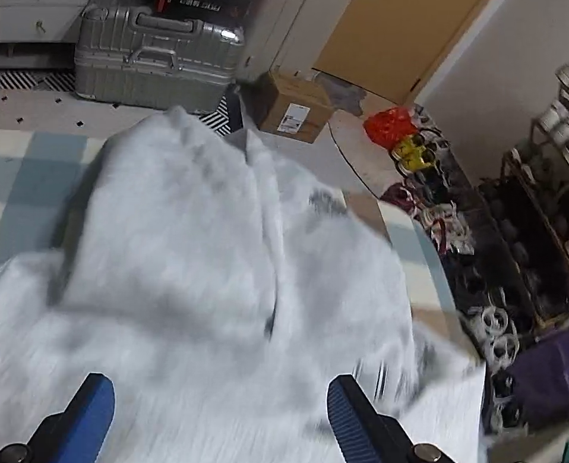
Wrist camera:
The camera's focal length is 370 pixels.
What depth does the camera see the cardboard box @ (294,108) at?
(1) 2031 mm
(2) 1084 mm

2

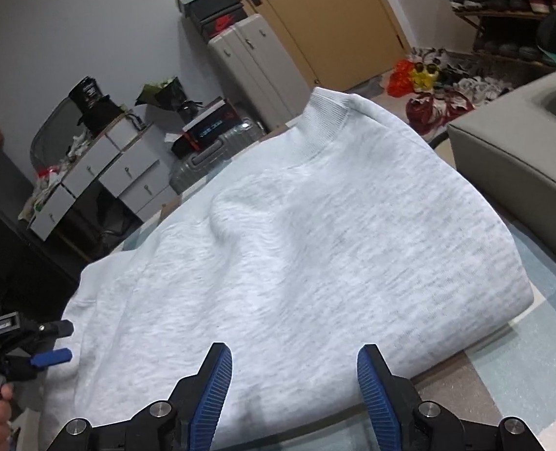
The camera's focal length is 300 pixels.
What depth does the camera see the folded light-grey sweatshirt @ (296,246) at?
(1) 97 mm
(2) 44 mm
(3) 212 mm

3

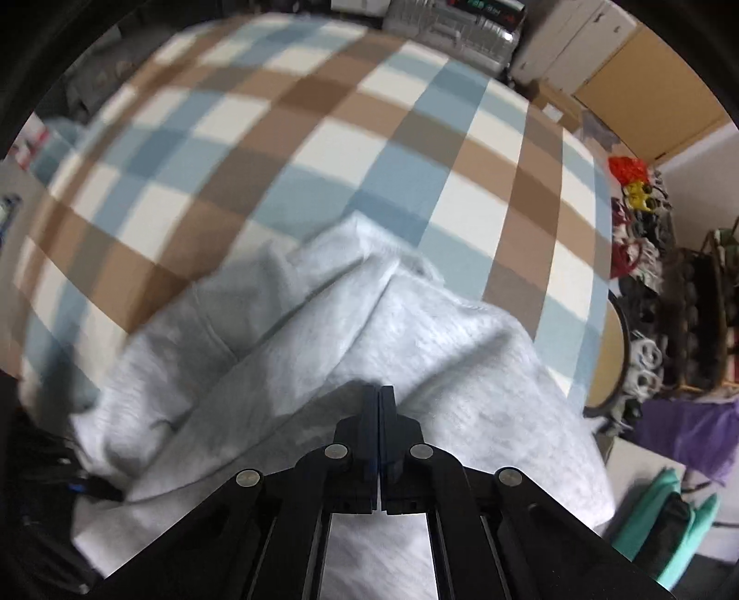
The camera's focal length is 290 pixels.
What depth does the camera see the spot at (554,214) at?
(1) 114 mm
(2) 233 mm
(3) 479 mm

2

